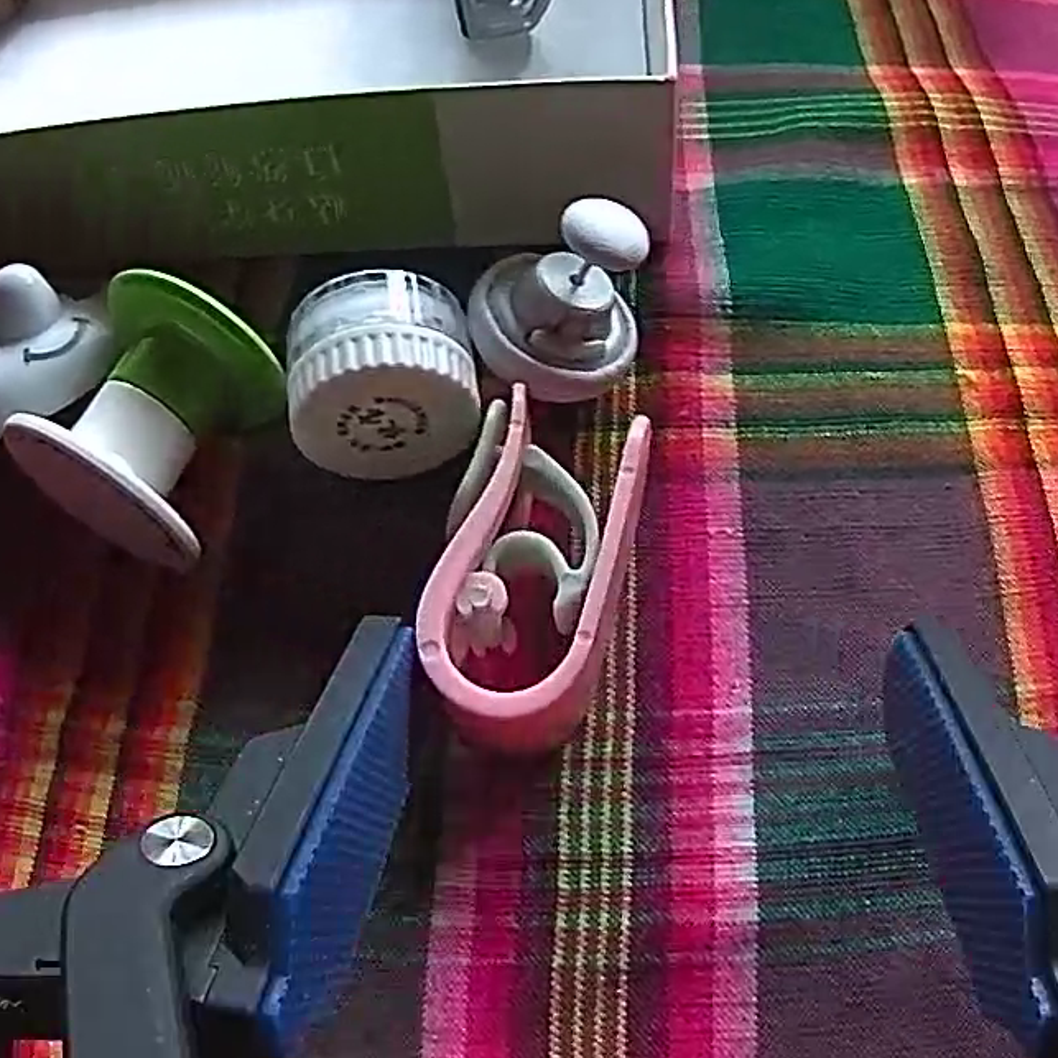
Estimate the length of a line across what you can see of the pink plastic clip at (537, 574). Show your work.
True span ≈ 2.1 cm
Endpoints: (444, 548), (612, 596)
Apparent span = sqrt((612 - 444)^2 + (596 - 548)^2) = 175 px
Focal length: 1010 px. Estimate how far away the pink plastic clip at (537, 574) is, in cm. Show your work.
Depth = focal length * true span / apparent span = 1010 * 2.1 / 175 = 12.1 cm
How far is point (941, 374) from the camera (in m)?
0.160
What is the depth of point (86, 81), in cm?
21.2
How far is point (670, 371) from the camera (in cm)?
16.0
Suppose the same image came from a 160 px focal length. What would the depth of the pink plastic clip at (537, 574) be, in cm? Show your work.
Depth = focal length * true span / apparent span = 160 * 2.1 / 175 = 1.9 cm
